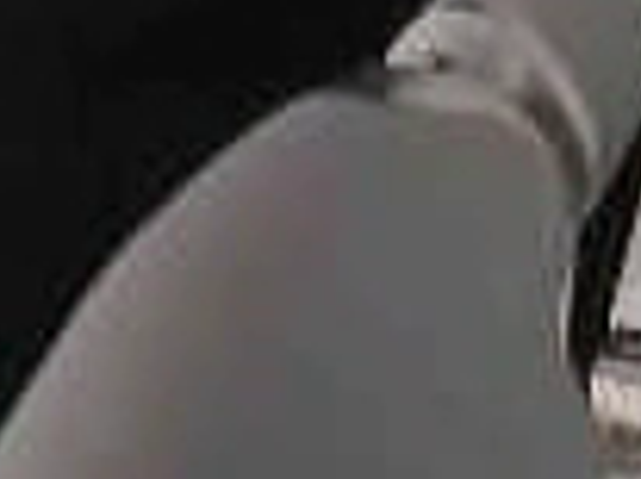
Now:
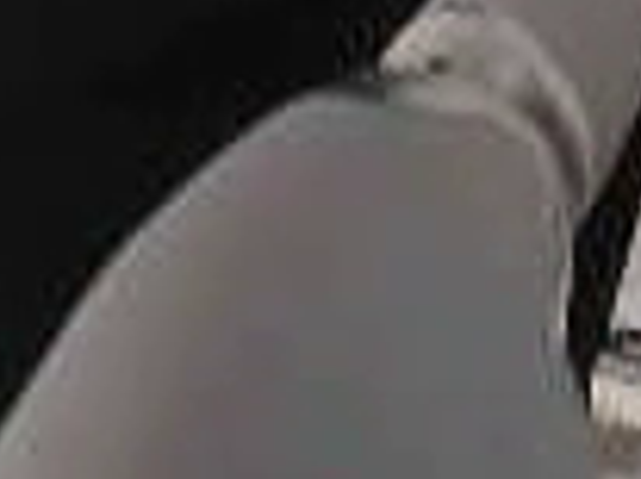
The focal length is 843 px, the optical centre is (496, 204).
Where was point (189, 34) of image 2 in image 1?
[170, 8]
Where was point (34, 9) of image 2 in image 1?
out of view
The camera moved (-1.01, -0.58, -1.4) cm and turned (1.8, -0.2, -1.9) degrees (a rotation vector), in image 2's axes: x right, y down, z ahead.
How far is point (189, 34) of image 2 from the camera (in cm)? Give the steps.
Same point in image 1: (170, 8)
Lens distortion: too large to triangulate
Depth ≈ 101.4 cm
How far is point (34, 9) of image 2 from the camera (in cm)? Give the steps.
Same point in image 1: out of view, so can't triangulate
Depth ≈ 111.2 cm
